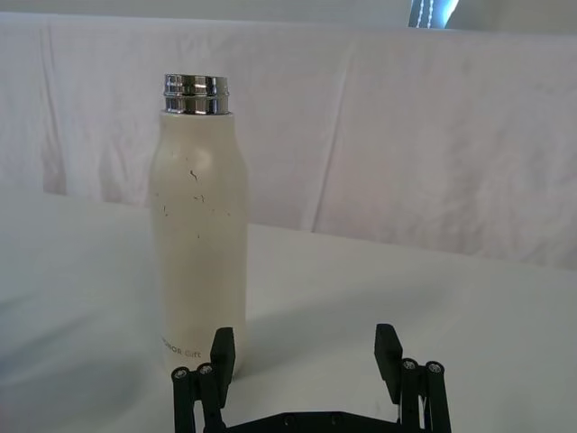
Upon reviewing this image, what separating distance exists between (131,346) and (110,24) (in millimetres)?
546

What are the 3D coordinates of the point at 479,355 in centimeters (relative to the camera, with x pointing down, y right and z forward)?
(12.4, 17.3, 32.5)

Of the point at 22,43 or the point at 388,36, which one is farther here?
the point at 22,43

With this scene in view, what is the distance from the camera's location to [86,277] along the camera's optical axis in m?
0.41

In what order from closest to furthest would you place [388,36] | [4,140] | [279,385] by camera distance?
[279,385], [388,36], [4,140]

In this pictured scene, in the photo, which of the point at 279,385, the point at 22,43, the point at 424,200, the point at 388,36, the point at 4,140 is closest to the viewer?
the point at 279,385

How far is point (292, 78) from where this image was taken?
54.7 centimetres

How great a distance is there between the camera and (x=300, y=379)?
288 millimetres

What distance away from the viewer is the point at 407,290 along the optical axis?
427 mm

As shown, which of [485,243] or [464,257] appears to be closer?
[464,257]

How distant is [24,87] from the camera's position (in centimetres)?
65.8

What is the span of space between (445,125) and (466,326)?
11.90 inches

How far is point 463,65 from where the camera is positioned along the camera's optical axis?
496mm

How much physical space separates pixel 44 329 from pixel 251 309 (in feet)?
0.63

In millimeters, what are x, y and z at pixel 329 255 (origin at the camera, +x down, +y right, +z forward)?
(47, 53, 501)

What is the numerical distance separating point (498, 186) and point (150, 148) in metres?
0.59

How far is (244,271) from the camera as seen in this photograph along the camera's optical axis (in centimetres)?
26.8

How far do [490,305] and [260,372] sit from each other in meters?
0.28

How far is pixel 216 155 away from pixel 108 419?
198 millimetres

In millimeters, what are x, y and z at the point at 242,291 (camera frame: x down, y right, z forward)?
(53, -37, 270)

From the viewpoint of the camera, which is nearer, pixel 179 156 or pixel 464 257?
pixel 179 156

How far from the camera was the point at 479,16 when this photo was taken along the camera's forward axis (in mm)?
665

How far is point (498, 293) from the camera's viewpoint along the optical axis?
0.43 metres
